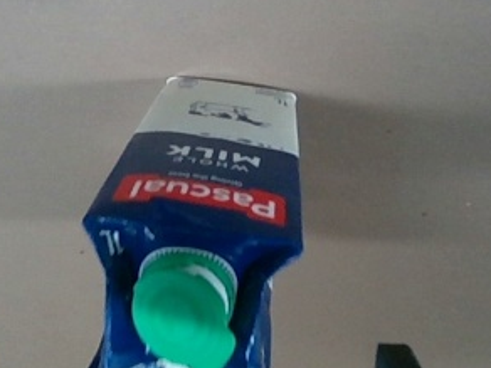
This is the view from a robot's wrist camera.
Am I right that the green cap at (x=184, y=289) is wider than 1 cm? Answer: Yes
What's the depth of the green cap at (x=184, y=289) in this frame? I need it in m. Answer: About 0.181 m
